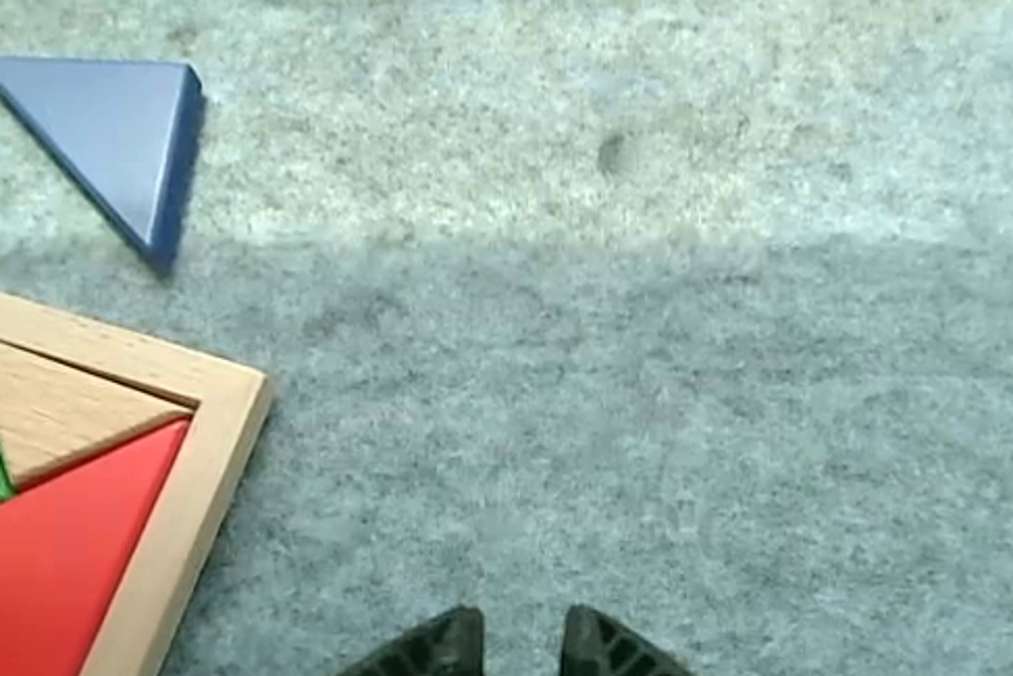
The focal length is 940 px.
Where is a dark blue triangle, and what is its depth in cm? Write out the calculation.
Position in the image: (119, 123)
Edge pixels: (66, 169), (182, 65)
Size in pixels = sqrt((182 - 66)**2 + (169 - 65)**2) = 156 px
Actual size ~ 3.3 cm
Depth = focal length * actual size / size in pixels = 940 * 3.3 / 156 = 19.9 cm
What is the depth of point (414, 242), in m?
0.20
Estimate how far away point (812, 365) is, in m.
0.19
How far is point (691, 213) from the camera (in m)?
0.20
